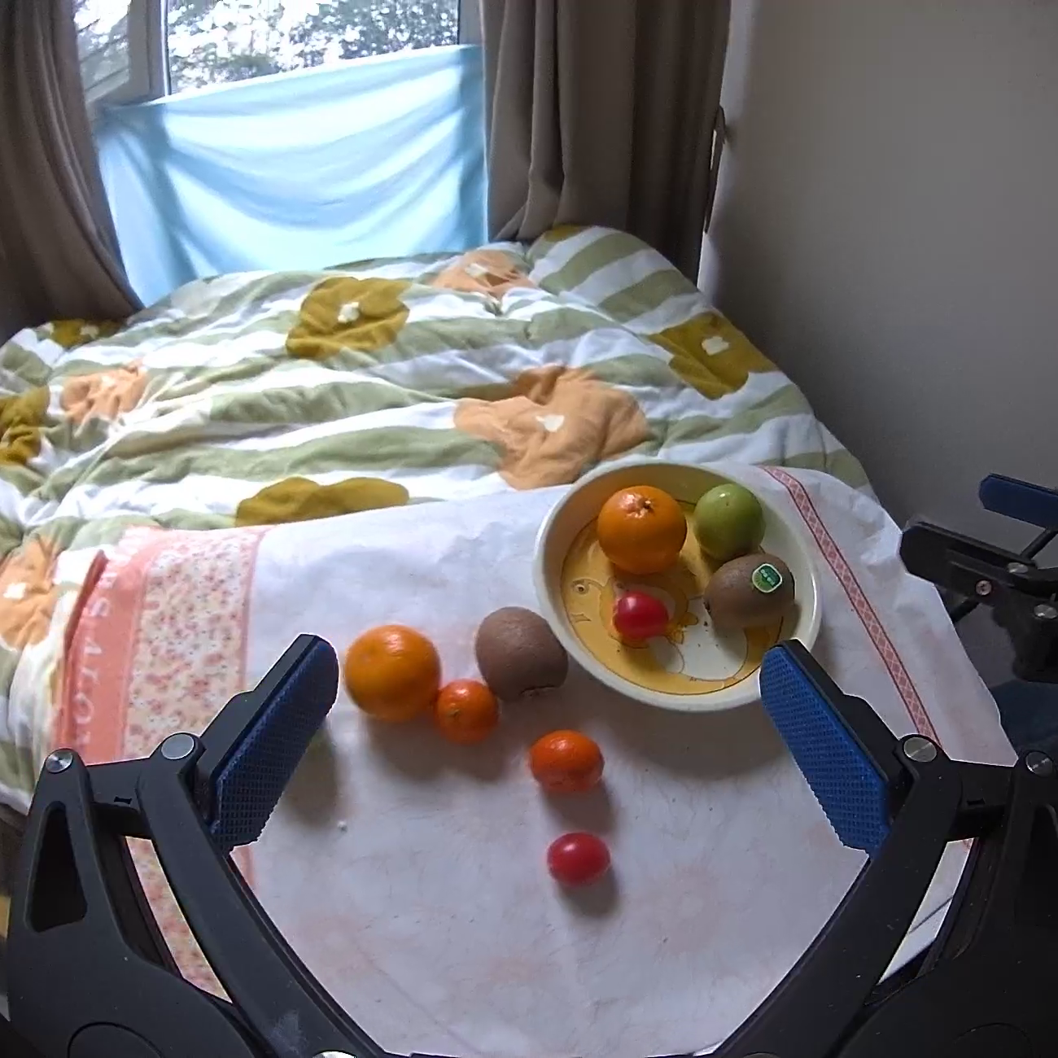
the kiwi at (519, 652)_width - 4.7 cm
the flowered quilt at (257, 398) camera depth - 71.2 cm
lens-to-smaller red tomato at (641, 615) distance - 29.9 cm
